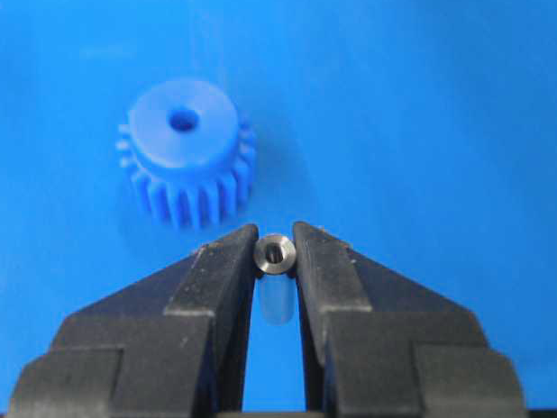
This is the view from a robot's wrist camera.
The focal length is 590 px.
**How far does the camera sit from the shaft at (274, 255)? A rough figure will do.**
15 centimetres

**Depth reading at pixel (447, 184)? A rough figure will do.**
32 centimetres

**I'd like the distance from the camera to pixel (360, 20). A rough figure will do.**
37 centimetres

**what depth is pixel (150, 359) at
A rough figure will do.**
7 centimetres

